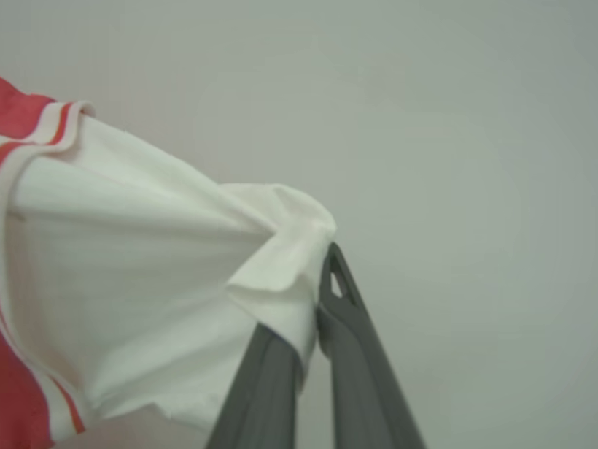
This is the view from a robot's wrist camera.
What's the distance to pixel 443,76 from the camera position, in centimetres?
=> 25.2 centimetres
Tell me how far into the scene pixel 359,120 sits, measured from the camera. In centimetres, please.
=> 25.8 centimetres
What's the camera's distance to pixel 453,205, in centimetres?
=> 27.3 centimetres
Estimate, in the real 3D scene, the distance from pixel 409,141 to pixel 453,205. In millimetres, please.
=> 61 millimetres
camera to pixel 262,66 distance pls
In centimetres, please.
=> 25.0 centimetres
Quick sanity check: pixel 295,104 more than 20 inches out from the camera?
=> no
